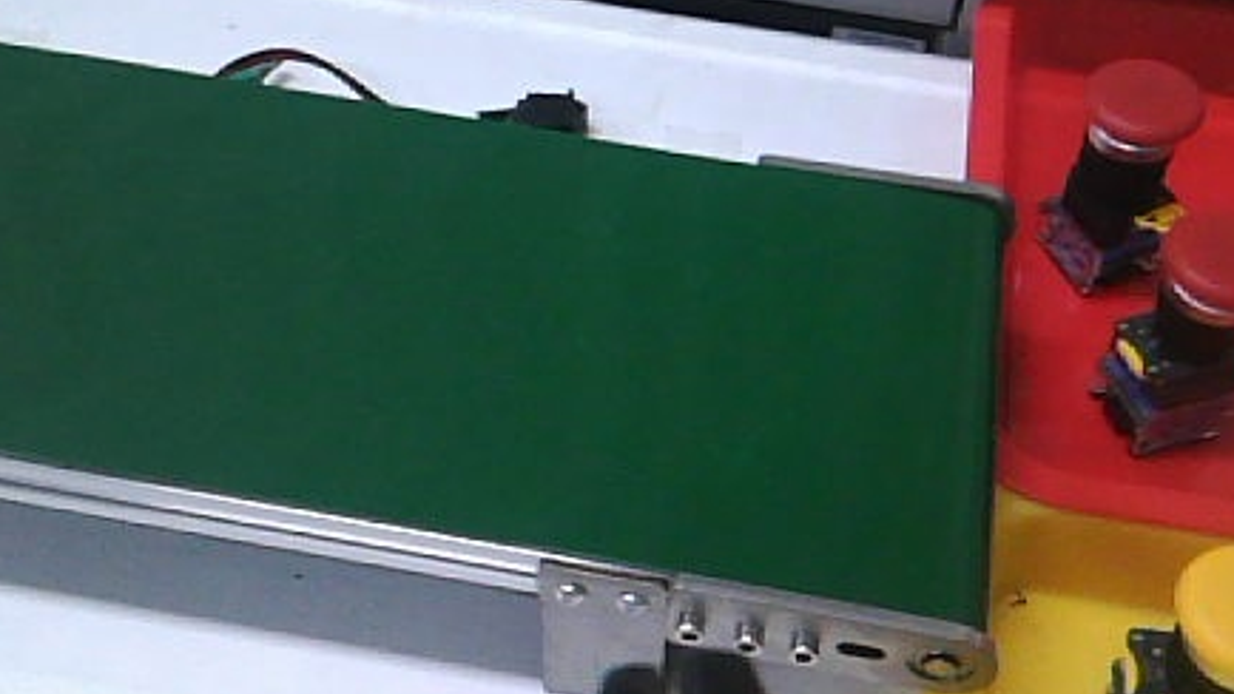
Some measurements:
What gripper opening do I need for the red button seen at x=1144, y=100? No need to be exact.

Close to 4 centimetres.

depth of the red button seen at x=1144, y=100
No need to be exact.

Around 44 centimetres.

